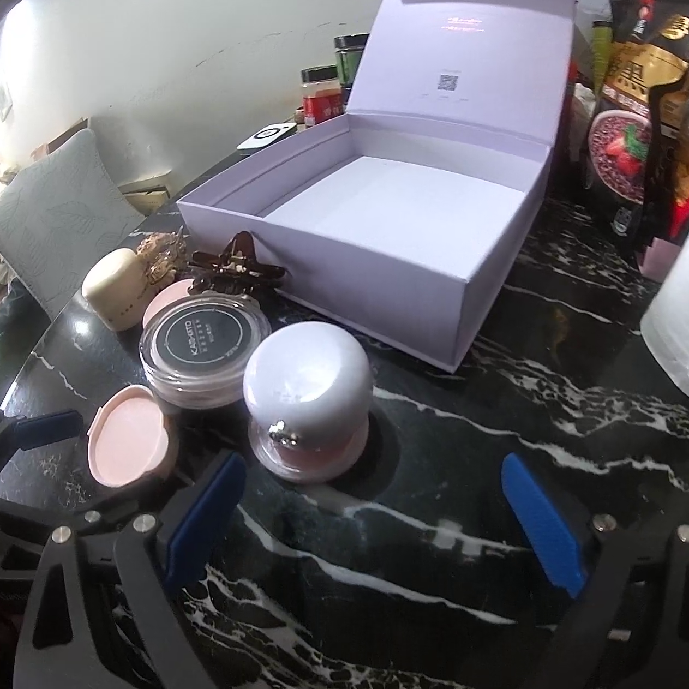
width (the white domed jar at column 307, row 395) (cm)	5
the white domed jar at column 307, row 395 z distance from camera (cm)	11
